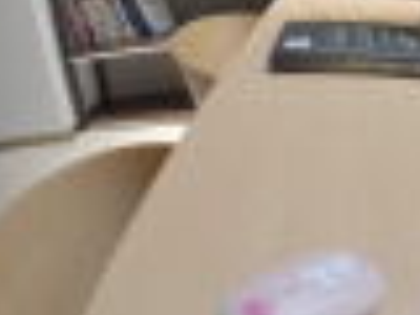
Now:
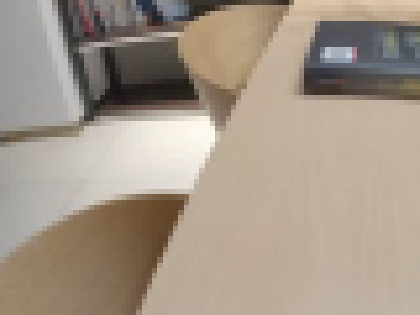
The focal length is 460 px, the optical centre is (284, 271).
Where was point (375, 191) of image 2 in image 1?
[317, 129]
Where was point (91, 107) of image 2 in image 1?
[82, 117]
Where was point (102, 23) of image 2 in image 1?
[94, 37]
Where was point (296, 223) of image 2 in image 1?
[258, 147]
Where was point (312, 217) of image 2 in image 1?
[269, 144]
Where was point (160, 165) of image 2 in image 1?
hidden
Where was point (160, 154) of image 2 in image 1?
hidden
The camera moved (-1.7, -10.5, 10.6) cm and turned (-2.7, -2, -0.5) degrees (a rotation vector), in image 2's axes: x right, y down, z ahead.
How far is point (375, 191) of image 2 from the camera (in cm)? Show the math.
In image 1: (317, 129)
Lens distortion: too large to triangulate
Estimated depth ≈ 33.4 cm
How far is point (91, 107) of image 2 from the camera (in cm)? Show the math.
In image 1: (82, 117)
Lens distortion: too large to triangulate
Estimated depth ≈ 210.3 cm
